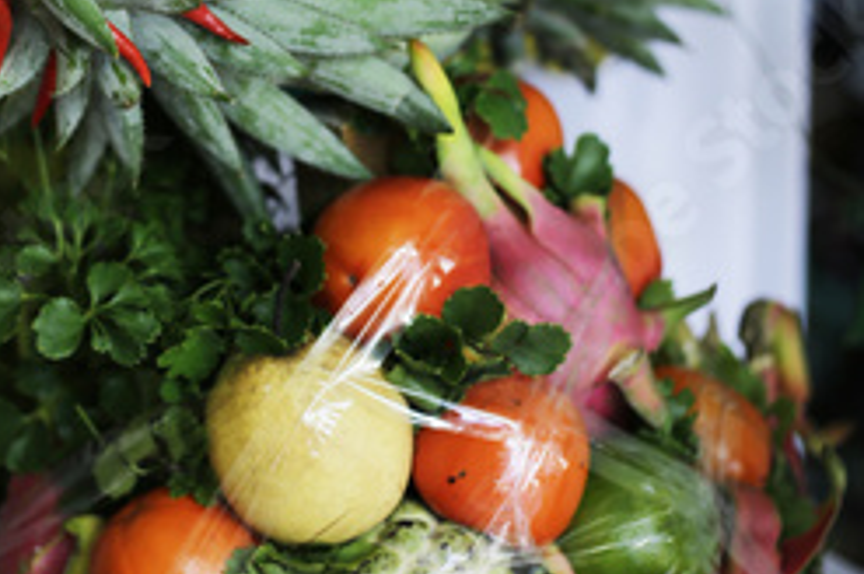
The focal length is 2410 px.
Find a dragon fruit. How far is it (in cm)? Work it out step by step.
Pixel: (547, 257)
Opposite edges: (414, 47), (617, 407)
Size in the image = sqrt((617 - 414)^2 + (407 - 47)^2) = 413 px
True size ≈ 16.6 cm
Depth = focal length * true size / size in the image = 2410 * 16.6 / 413 = 96.9 cm
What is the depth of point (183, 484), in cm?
92.1
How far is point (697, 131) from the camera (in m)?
1.247
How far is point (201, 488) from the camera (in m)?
0.919
